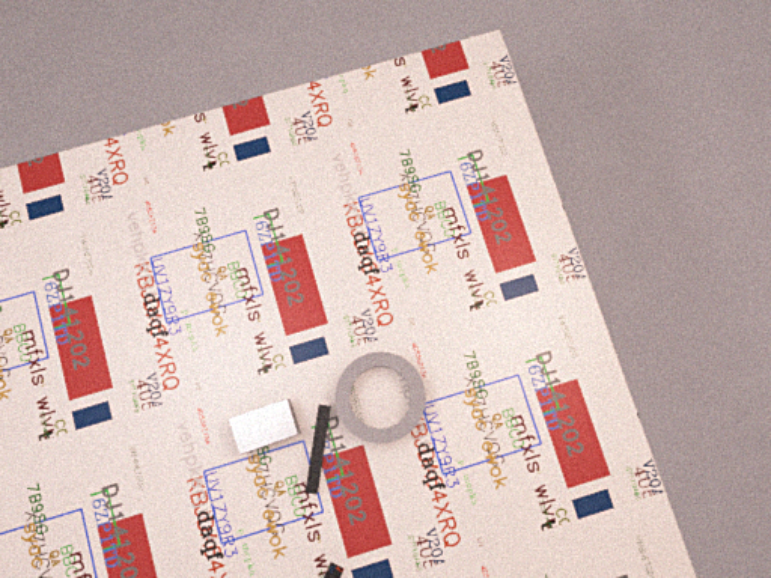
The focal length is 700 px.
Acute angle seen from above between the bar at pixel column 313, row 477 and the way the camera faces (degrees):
7
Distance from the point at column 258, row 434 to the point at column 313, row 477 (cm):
9
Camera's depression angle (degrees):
80
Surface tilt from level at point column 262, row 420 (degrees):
0
